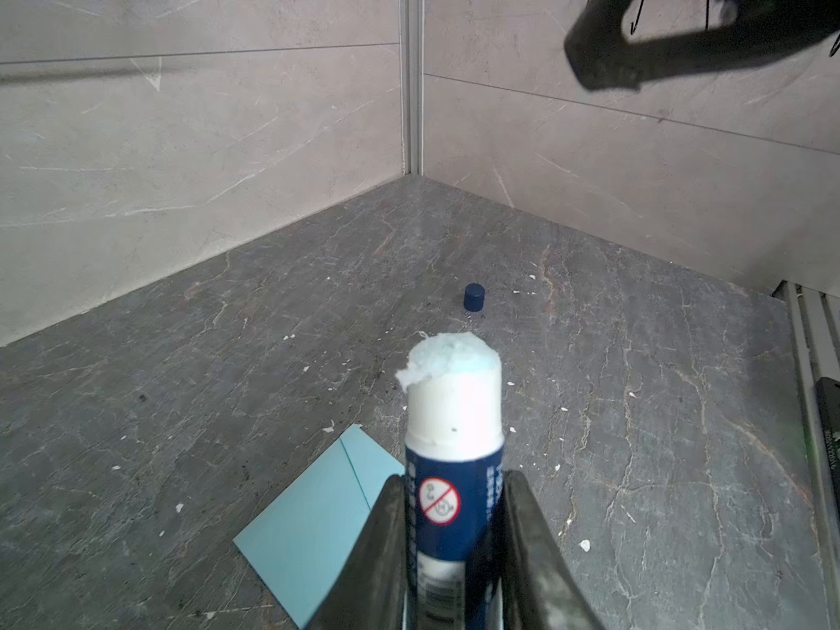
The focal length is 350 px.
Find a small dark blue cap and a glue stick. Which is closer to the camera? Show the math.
Small dark blue cap: at (475, 292), depth ≈ 44.1 cm
Glue stick: at (451, 377), depth ≈ 7.9 cm
Compare the depths: 7.9 < 44.1
Answer: glue stick
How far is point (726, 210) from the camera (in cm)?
55.1
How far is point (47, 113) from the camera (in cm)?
35.3
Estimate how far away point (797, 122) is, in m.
0.463
